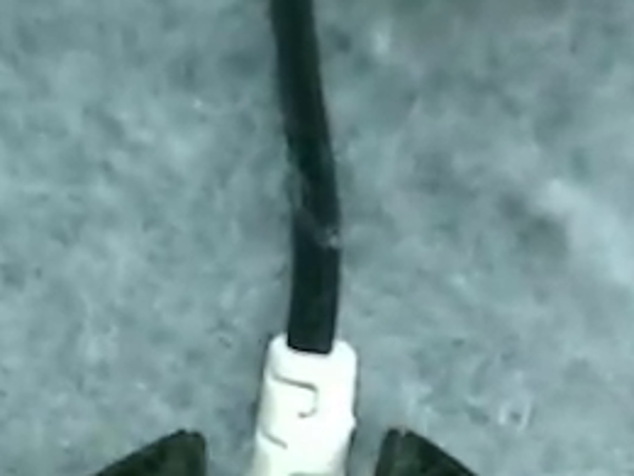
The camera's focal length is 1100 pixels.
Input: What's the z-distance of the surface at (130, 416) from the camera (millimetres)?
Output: 123 mm
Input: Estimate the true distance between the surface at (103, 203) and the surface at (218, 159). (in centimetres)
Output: 1.3 cm
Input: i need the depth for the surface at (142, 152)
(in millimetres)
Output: 109 mm
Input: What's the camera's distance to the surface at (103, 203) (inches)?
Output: 4.4 in
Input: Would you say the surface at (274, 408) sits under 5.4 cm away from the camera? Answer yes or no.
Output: no
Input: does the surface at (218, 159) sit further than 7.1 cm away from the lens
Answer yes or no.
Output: yes
